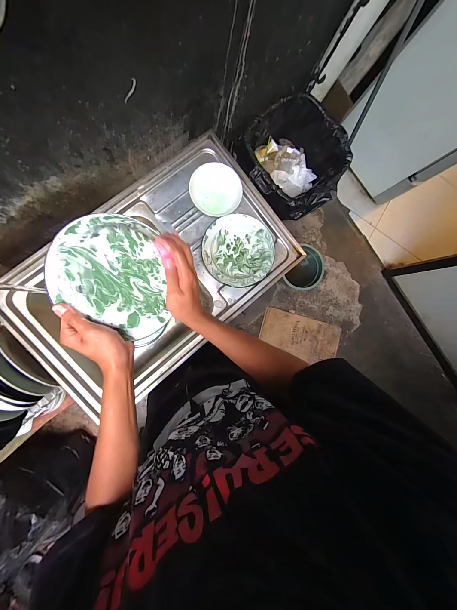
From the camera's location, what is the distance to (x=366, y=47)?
957 millimetres

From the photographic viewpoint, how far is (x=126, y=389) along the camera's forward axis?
1.303 ft

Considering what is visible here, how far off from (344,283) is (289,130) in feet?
3.063

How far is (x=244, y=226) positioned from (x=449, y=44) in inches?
48.21

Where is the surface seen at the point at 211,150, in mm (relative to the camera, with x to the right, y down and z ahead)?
(-48, -450, 737)

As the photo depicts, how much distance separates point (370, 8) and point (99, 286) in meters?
1.030

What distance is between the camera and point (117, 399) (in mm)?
384

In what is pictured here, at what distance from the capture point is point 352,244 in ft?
5.455

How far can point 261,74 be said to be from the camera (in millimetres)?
762

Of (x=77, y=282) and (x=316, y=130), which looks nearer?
(x=77, y=282)

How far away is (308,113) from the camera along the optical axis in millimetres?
1032

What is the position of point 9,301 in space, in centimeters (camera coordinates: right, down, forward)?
(-57.3, -0.8, 66.3)

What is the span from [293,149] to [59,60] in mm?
1081

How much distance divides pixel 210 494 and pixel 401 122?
177.3 centimetres

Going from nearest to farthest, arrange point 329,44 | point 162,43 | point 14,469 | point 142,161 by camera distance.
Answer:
point 162,43, point 142,161, point 329,44, point 14,469

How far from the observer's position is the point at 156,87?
21.55 inches

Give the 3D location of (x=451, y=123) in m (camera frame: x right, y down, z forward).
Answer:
(0.933, -0.757, 1.059)

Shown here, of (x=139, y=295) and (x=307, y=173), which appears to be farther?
(x=307, y=173)

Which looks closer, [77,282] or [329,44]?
[77,282]

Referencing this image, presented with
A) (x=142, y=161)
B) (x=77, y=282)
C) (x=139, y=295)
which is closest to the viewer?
(x=77, y=282)

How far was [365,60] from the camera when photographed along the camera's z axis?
3.252 feet

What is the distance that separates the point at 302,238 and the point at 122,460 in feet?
4.944

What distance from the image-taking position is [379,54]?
0.938 m
